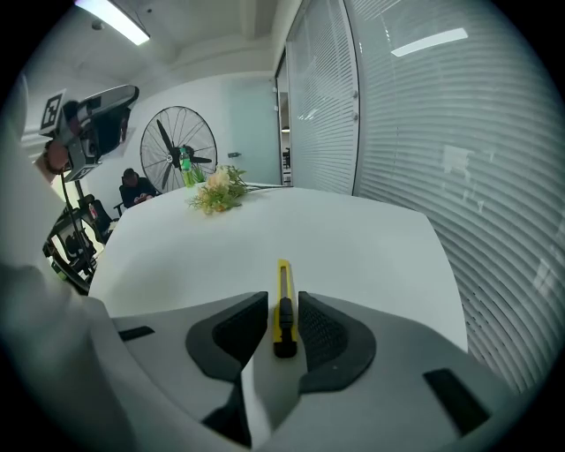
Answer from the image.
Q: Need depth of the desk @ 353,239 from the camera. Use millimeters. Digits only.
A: 174
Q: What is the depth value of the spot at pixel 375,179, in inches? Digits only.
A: 17
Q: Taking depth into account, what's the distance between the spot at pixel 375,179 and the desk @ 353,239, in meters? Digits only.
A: 0.41
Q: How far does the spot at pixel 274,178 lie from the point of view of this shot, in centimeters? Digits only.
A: 252
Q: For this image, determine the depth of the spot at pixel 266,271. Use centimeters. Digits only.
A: 14
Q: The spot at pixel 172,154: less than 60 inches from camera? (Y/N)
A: Y
